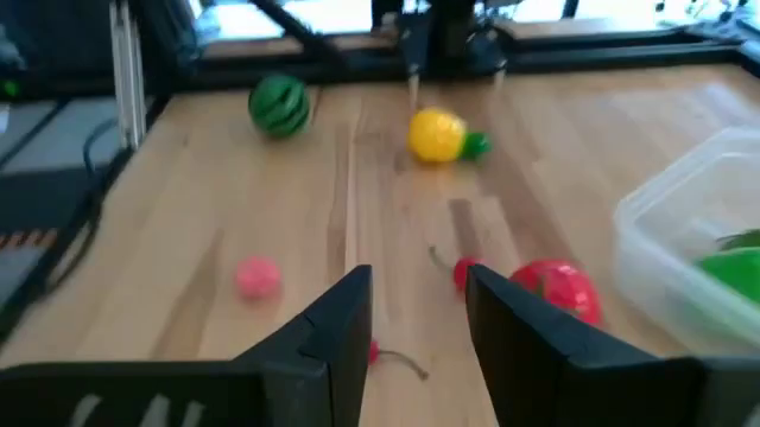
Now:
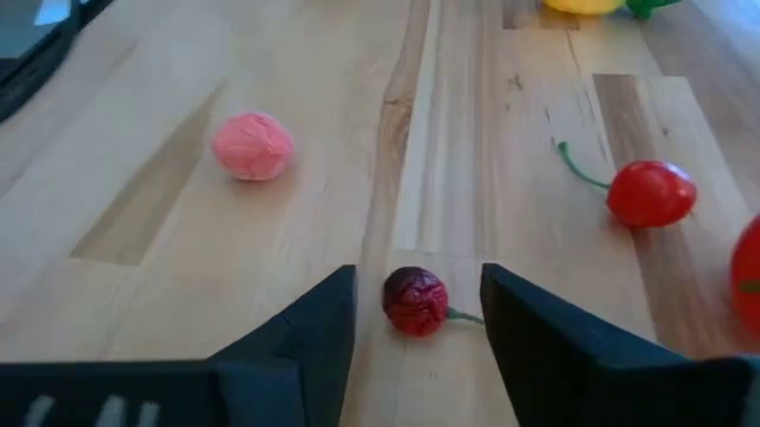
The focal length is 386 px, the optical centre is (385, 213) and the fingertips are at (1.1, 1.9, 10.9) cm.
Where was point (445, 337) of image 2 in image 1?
[381, 366]
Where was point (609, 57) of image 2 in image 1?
[457, 187]
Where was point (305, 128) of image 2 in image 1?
[282, 257]
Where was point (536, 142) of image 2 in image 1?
[417, 247]
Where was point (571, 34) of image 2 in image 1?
[436, 173]
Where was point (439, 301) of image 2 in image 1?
[373, 346]
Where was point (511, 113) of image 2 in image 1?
[403, 230]
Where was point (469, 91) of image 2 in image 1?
[378, 218]
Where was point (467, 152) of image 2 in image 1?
[380, 259]
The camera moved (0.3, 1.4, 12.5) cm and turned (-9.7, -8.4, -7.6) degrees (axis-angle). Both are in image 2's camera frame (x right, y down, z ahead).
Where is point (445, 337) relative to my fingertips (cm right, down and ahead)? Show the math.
Match in image 1: (381, 366)
Lens distortion: small
Without the rotation = (381, 366) rotated by (9.7, 8.4, 7.6) degrees = (421, 297)
Shift in y = 297 − 337 = -40 px
Pixels from centre = 297 − 213 = 84 px
Depth = (focal length × move down − pixels from centre × move ahead) ÷ shift = (386 × 1.4 − 84 × 12.5) ÷ (-40) = (540.4 − 1050) ÷ (-40) = -509.6 ÷ (-40) = 12.7 cm
Right of the camera = (x − centre x) × depth ÷ focal length = (445 − 385) × 12.7 ÷ 386 = 2.0 cm
Down from the camera = (y − centre y) × depth ÷ focal length = (337 − 213) × 12.7 ÷ 386 = 4.1 cm
Offset = (right, down, depth) − fingertips = (2.0, 4.1, 12.7) − (1.1, 1.9, 10.9) = (0.9, 2.2, 1.8) cm
Between the fingers? no
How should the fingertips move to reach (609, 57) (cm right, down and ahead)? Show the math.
Match in image 1: (457, 187)
Lens distortion: small
Without the rotation = (457, 187) rotated by (9.7, 8.4, 7.6) degrees = (528, 132)
Shift in x = 528 − 609 = -81 px
Pixels from centre = 528 − 385 = 143 px
Depth = (focal length × move right − pixels from centre × move ahead) ÷ shift = (386 × 0.3 − 143 × 12.5) ÷ (-81) = (115.8 − 1787.5) ÷ (-81) = -1671.7 ÷ (-81) = 20.6 cm
Right of the camera ≈ 12.1 cm
Down from the camera ≈ -8.4 cm
Offset = (right, down, depth) − fingertips = (12.1, -8.4, 20.6) − (1.1, 1.9, 10.9) = (11.0, -10.3, 9.7) cm
Between the fingers? no
